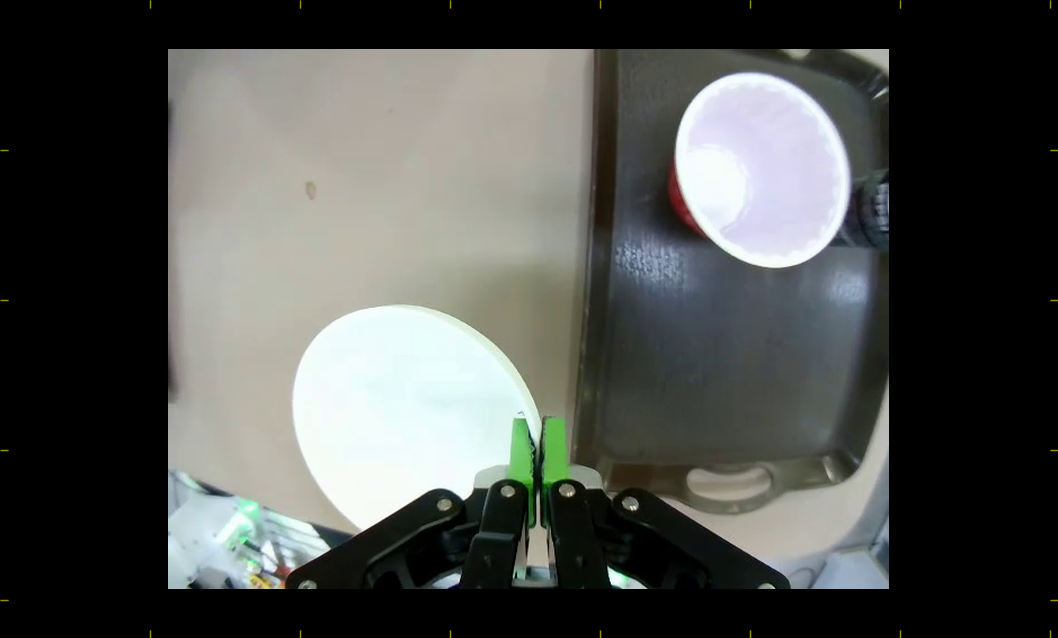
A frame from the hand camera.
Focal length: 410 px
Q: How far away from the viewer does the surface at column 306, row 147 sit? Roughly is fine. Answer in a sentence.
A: From where the picture was taken, the surface at column 306, row 147 is about 0.30 meters away.
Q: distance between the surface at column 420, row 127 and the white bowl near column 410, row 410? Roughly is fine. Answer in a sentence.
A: The distance separating the surface at column 420, row 127 and the white bowl near column 410, row 410 is roughly 0.23 meters.
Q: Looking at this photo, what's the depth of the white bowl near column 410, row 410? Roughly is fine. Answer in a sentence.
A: The depth at the white bowl near column 410, row 410 is 0.15 meters.
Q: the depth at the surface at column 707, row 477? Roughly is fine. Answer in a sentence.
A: Looking through the camera, the surface at column 707, row 477 is about 0.32 meters away.
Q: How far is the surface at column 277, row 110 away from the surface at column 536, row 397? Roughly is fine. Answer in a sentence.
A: The distance from the surface at column 277, row 110 to the surface at column 536, row 397 is 0.35 meters.
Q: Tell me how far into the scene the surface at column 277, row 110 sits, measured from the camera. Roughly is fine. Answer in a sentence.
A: The distance between the lens and the surface at column 277, row 110 is 0.29 meters.
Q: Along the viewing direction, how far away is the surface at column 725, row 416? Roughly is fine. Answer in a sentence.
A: Measured from the camera, the surface at column 725, row 416 is 0.31 meters away.
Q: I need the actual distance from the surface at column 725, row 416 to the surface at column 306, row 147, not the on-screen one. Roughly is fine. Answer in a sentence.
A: In the real scene, the surface at column 725, row 416 and the surface at column 306, row 147 are separated by 0.43 meters, point to point.
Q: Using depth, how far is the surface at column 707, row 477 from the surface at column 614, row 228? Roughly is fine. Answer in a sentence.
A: Taking depth into account, the surface at column 707, row 477 and the surface at column 614, row 228 are 0.23 meters apart.
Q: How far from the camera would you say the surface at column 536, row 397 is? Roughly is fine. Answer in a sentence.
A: The distance from the camera to the surface at column 536, row 397 is 0.33 meters.
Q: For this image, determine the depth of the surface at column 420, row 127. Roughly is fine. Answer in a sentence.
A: The surface at column 420, row 127 is at a depth of 0.29 meters.
